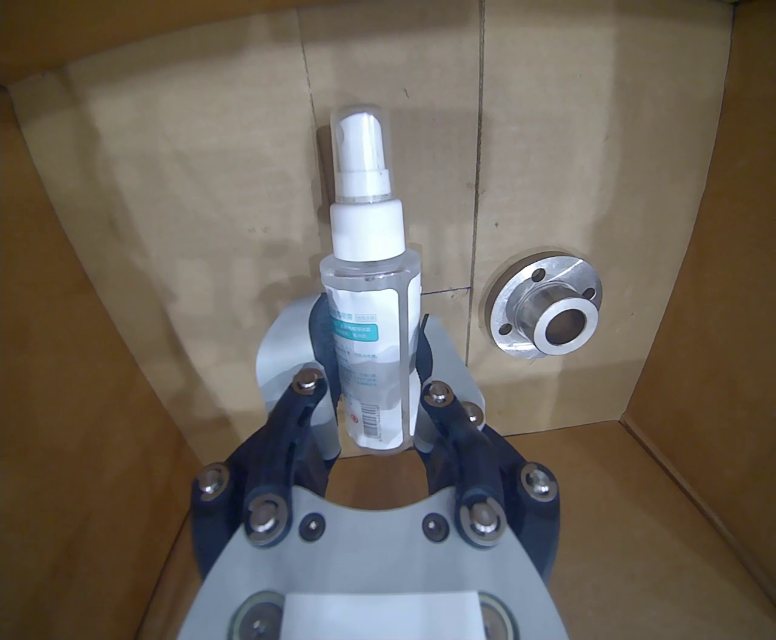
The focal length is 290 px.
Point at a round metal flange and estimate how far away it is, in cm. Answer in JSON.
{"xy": [545, 310], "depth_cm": 14.1}
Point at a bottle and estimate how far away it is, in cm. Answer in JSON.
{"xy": [370, 279], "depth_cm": 10.0}
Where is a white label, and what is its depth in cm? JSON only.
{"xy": [365, 319], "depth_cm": 10.7}
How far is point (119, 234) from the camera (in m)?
0.131
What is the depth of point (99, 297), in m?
0.146
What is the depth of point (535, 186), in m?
0.132
